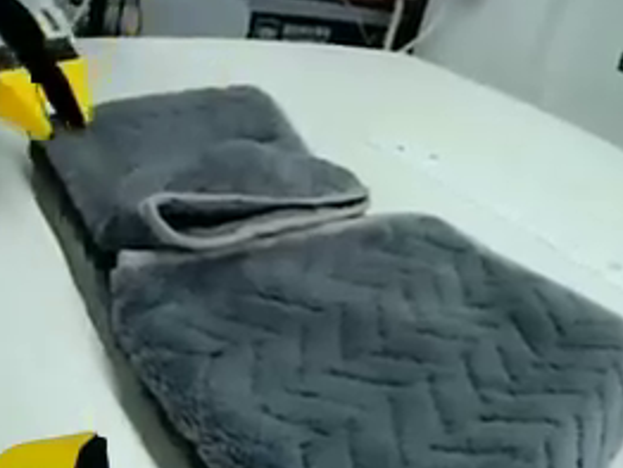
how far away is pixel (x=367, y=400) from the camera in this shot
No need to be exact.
Around 0.15 m
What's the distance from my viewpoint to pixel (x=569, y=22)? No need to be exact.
Around 2.21 m
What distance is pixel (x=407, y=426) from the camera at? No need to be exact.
Around 0.14 m
